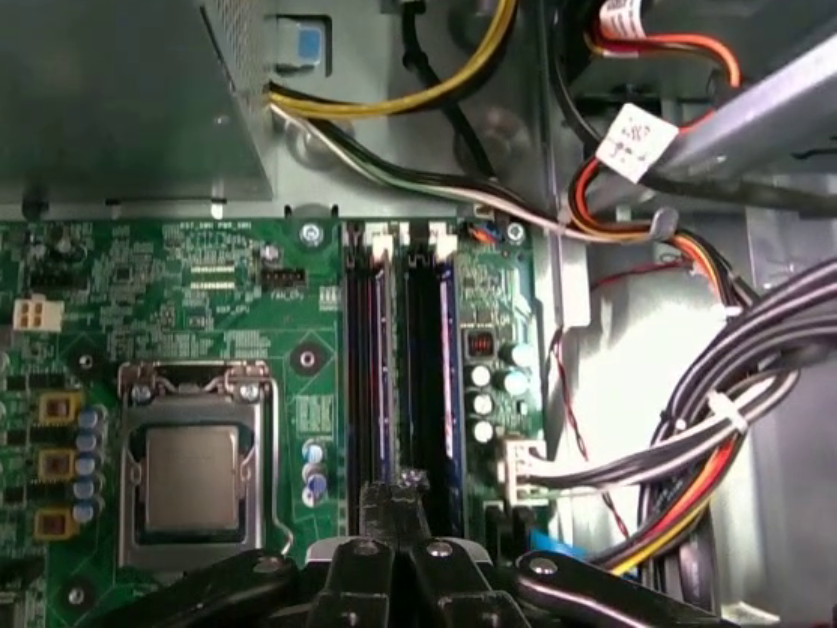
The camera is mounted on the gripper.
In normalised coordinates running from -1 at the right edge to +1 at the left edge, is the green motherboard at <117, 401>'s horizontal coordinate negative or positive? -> positive
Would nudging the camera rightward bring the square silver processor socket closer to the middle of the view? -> no
